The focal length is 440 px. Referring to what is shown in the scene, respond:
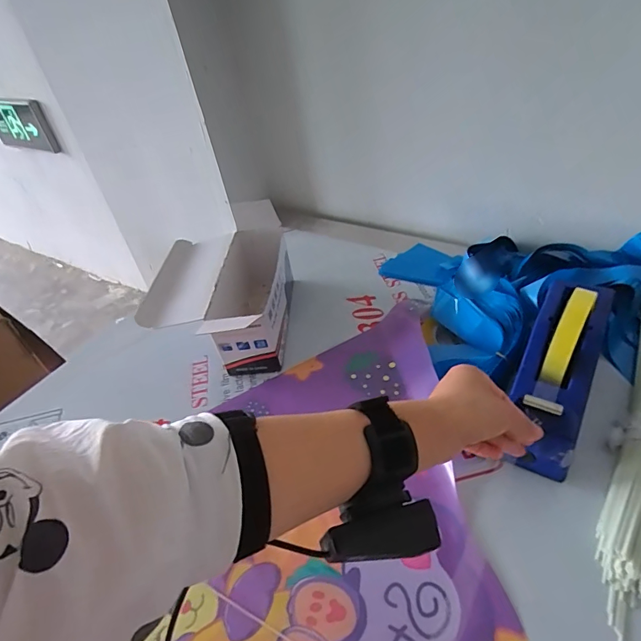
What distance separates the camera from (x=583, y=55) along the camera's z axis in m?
0.78

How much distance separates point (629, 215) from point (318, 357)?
2.705 feet

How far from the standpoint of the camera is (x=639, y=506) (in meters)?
0.38

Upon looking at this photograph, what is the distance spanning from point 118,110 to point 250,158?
382mm

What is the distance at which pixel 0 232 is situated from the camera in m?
2.17

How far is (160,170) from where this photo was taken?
1315mm

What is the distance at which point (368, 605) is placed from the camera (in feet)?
1.23

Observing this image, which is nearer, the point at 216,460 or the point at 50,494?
the point at 50,494

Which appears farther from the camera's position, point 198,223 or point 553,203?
point 198,223

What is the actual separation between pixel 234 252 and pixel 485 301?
37.5cm

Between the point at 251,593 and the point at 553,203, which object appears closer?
the point at 251,593

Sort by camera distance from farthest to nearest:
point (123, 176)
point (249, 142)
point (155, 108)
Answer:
point (123, 176)
point (155, 108)
point (249, 142)

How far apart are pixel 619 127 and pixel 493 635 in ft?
3.09

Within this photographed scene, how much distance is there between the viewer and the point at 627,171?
0.93 meters

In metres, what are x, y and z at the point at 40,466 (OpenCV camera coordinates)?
(-0.109, 0.057, 0.171)

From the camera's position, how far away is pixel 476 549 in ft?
1.31

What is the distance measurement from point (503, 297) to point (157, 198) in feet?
4.12

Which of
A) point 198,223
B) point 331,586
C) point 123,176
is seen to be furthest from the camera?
point 198,223

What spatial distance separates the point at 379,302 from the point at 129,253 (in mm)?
1444

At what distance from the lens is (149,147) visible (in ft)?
3.95

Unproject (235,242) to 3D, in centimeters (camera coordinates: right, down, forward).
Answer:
(-13.3, -12.2, 68.5)

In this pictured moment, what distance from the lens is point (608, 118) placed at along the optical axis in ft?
2.82

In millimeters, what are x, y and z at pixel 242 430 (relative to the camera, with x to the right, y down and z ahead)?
(-40, 57, 227)
